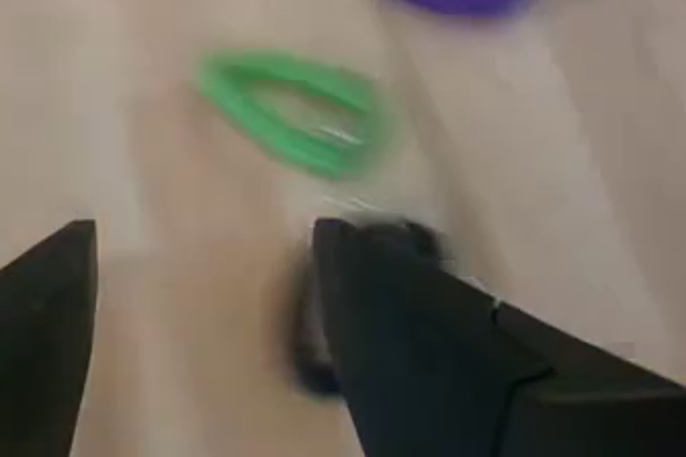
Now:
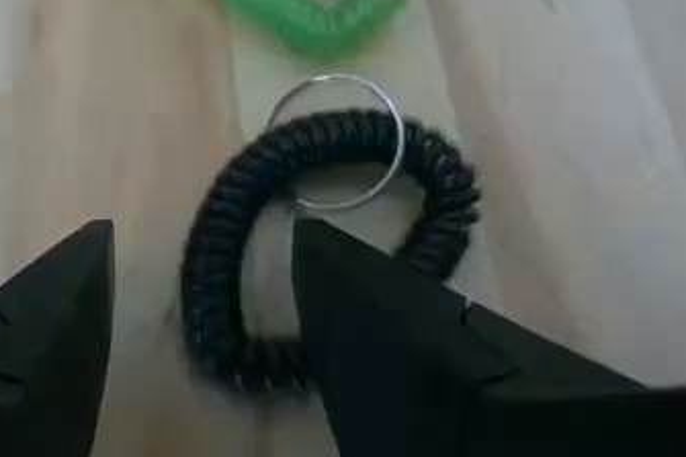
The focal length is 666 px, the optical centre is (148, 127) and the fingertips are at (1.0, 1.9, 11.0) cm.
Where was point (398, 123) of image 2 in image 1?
[406, 231]
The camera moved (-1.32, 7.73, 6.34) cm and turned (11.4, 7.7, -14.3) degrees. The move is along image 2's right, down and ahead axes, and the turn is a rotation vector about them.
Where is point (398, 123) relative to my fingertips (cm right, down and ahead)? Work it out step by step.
Same point in image 1: (406, 231)
Lens distortion: small
Corrected for the turn = (406, 231) rotated by (-11.4, -7.7, 14.3) degrees = (270, 417)
Parallax in y = 417 - 123 = 294 px
Pixels from centre = 417 - 127 = 290 px
Depth = (focal length * move down - pixels from centre * move ahead) / parallax = (666 * 7.73 - 290 * 6.34) / 294 = (5148.18 - 1838.6) / 294 = 3309.58 / 294 = 11.3 cm
Right of the camera = (x - centre x) * depth / focal length = (398 - 148) * 11.3 / 666 = 4.2 cm
Down from the camera = (y - centre y) * depth / focal length = (123 - 127) * 11.3 / 666 = -0.1 cm
Offset = (right, down, depth) - fingertips = (4.2, -0.1, 11.3) - (1.0, 1.9, 11.0) = (3.2, -2.0, 0.3) cm
Between the fingers? maybe
